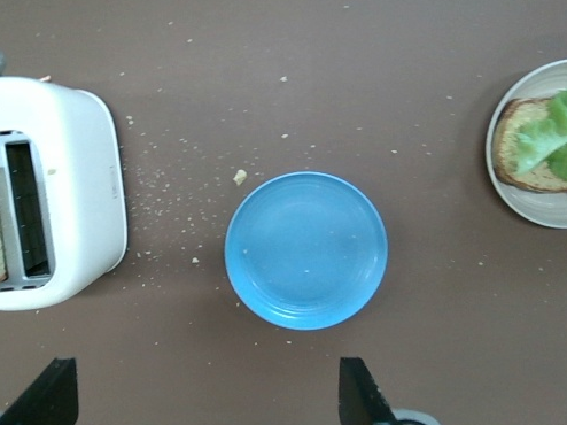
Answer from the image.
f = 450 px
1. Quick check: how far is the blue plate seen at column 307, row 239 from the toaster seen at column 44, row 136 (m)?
Straight line: 0.326 metres.
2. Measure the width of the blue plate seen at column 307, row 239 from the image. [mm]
That'd be about 198 millimetres.
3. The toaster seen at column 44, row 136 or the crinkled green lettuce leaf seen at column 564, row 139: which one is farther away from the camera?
My answer is the crinkled green lettuce leaf.
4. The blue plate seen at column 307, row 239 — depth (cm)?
The depth is 56.1 centimetres.
